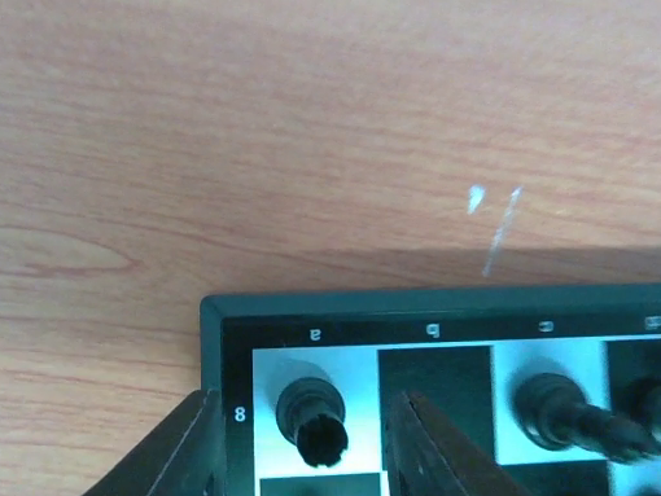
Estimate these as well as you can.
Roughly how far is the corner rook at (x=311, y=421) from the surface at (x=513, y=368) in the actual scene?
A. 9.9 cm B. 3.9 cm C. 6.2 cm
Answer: C
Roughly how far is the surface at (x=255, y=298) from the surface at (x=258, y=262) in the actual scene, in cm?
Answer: 1.9 cm
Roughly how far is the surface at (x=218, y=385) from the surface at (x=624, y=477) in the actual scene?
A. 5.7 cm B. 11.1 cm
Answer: B
